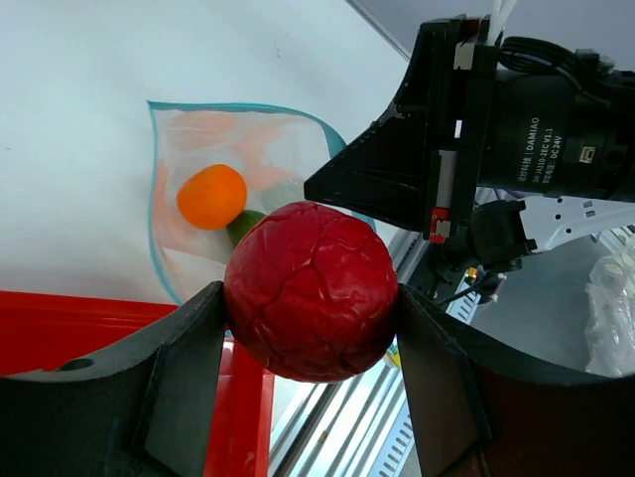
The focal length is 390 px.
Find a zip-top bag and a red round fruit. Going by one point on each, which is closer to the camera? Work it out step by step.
Zip-top bag: at (269, 149), depth ≈ 51.0 cm
Red round fruit: at (310, 288), depth ≈ 12.0 cm
Compare the depths: 12.0 < 51.0
Closer: red round fruit
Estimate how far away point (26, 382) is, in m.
0.04
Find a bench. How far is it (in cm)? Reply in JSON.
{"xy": [80, 60], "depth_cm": 43.9}
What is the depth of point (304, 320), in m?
0.12
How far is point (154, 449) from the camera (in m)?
0.08
